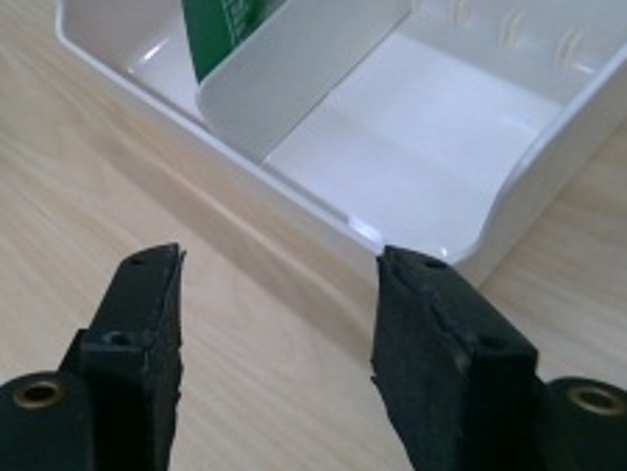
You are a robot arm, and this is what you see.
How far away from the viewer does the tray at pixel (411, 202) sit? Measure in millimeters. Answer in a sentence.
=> Measured from the camera, the tray at pixel (411, 202) is 252 millimeters away.
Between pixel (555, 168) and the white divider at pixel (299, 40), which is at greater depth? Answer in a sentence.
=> For pixel (555, 168) versus the white divider at pixel (299, 40), the deeper object is the white divider at pixel (299, 40).
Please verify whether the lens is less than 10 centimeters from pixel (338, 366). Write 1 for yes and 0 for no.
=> 0
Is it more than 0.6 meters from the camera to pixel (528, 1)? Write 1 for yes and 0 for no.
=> 0
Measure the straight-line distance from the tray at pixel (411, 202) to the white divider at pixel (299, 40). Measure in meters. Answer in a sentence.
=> The segment joining the tray at pixel (411, 202) and the white divider at pixel (299, 40) has a length of 0.080 meters.
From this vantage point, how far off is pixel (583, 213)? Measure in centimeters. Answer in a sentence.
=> The depth of pixel (583, 213) is 23.9 centimeters.
